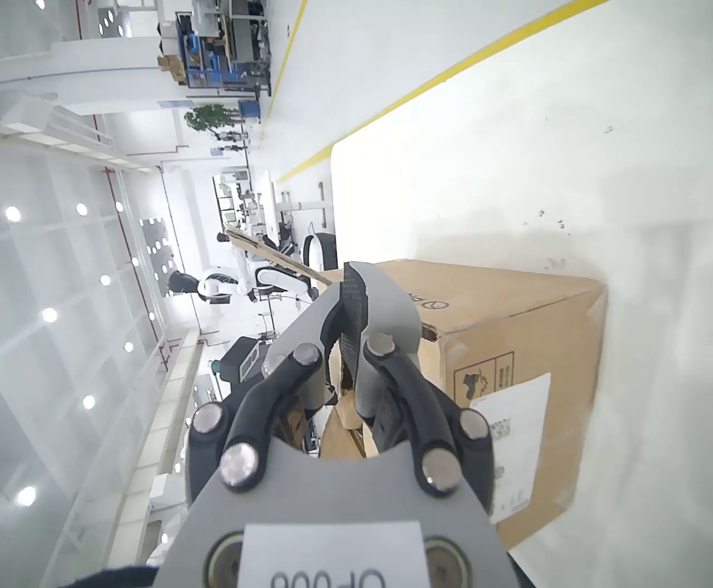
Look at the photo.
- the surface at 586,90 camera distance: 0.17 m.
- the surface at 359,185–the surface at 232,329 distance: 6.93 m.
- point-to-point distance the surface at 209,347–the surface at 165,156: 4.80 m.
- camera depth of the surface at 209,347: 6.77 m.
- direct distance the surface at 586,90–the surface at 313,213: 3.09 m.
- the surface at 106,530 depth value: 4.28 m.
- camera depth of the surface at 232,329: 6.69 m.
